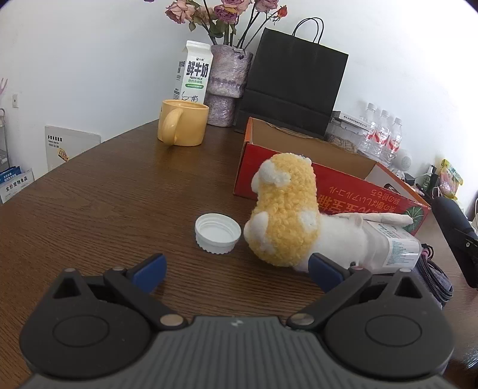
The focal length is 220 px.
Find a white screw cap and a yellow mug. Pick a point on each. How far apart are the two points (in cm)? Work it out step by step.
White screw cap: at (218, 233), depth: about 19.0 cm
Yellow mug: at (185, 126), depth: about 38.5 cm
Difference in the image plane: about 18.2 cm
Depth difference = 38.5 - 19.0 = 19.5 cm
Total distance = sqrt(difference in the image plane^2 + depth difference^2) = sqrt(18.2^2 + 19.5^2) = 26.7 cm
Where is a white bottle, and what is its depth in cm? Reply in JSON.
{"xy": [397, 245], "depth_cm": 17.8}
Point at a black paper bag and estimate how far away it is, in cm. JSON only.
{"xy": [296, 81], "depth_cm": 54.2}
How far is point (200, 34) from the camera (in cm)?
58.3
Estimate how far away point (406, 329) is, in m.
0.043
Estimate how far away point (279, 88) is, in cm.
55.8
